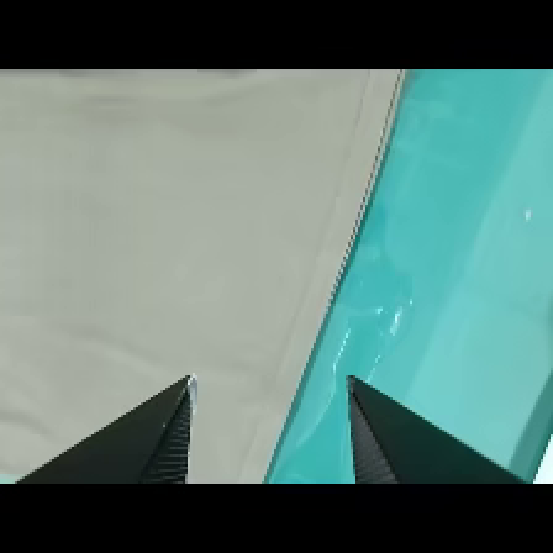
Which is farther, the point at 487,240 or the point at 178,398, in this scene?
the point at 487,240

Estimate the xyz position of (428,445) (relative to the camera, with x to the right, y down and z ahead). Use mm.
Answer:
(39, 29, 117)

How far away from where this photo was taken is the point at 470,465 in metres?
0.11

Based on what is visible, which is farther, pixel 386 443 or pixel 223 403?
pixel 223 403

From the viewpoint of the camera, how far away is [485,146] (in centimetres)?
36.1

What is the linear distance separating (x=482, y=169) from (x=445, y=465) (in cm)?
30.4

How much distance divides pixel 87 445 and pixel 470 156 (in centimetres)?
32.7

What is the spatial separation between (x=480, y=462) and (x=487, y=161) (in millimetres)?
302

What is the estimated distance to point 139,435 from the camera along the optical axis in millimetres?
125

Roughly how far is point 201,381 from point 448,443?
0.32 metres

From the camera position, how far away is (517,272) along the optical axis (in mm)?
372

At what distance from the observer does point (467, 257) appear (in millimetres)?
376

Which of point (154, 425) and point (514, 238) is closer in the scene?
point (154, 425)

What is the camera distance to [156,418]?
0.14 metres

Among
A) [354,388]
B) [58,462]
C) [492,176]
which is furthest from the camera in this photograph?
[492,176]

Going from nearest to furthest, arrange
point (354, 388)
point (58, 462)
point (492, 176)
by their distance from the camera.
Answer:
point (58, 462) < point (354, 388) < point (492, 176)

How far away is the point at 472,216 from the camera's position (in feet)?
1.21

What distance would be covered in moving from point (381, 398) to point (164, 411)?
56 mm

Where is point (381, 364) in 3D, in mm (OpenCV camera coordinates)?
(101, 41, 404)

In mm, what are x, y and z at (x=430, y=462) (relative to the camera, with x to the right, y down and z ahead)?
(37, 30, 109)

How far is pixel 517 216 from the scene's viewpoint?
0.36m

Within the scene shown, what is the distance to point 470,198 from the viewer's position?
368mm
